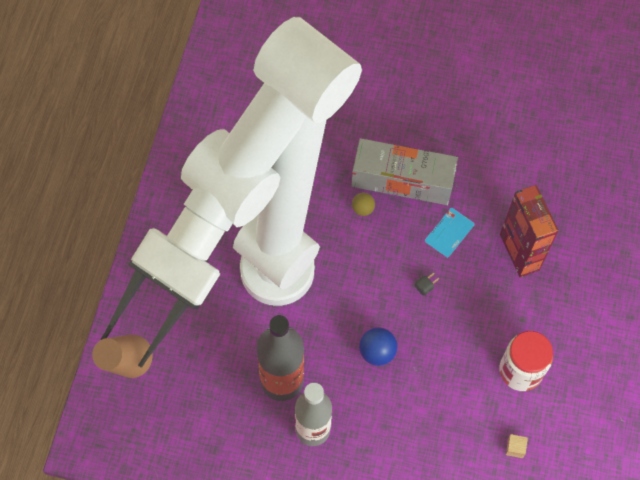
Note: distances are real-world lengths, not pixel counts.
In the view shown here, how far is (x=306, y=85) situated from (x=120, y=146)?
5.392 feet

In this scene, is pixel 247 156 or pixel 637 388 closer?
pixel 247 156

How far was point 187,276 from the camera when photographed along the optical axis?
1905 mm

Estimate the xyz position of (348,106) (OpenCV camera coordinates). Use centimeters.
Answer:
(5.5, -25.5, 244.8)

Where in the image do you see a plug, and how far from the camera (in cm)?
[425, 284], 228.5 cm

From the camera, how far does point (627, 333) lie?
7.479 ft

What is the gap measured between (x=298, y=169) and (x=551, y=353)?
56.1cm

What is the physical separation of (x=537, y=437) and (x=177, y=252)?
731mm

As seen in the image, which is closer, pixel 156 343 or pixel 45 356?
pixel 156 343

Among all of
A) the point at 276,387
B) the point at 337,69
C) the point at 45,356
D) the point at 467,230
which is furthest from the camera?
the point at 45,356

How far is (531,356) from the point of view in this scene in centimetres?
214.2

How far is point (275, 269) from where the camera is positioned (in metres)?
2.160

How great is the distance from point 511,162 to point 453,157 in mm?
141

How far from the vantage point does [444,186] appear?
2307 mm

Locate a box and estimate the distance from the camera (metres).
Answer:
(404, 171), 2.318 metres

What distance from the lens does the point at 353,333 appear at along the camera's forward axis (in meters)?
2.273

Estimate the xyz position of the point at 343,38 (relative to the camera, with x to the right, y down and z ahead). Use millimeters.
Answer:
(46, -395, 2506)

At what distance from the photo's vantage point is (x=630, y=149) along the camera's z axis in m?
2.421

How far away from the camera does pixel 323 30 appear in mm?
2513
